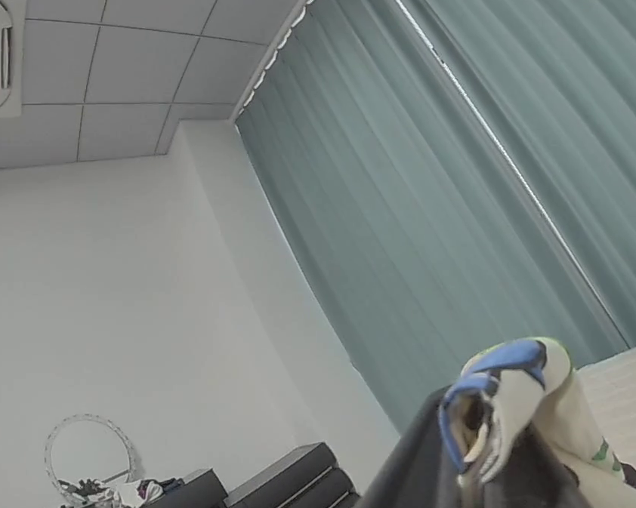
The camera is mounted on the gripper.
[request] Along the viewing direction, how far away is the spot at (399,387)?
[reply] 2.44 metres
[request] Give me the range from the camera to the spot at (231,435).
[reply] 2.52 metres
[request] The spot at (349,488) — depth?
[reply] 2.30 metres
